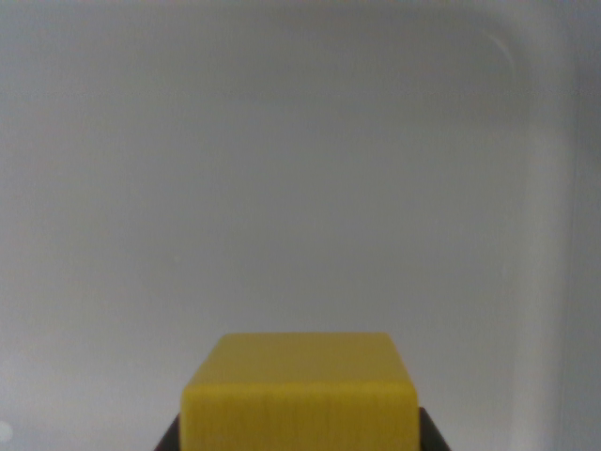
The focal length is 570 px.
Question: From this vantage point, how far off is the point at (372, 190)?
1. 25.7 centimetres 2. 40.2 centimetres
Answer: 2

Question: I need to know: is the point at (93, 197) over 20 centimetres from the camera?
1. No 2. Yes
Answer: 2

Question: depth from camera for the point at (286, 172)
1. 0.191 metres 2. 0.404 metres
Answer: 2

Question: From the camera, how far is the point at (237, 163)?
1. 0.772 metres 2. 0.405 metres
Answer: 2

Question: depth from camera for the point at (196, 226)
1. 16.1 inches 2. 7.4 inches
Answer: 1

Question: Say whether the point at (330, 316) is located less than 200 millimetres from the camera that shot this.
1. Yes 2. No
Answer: 2

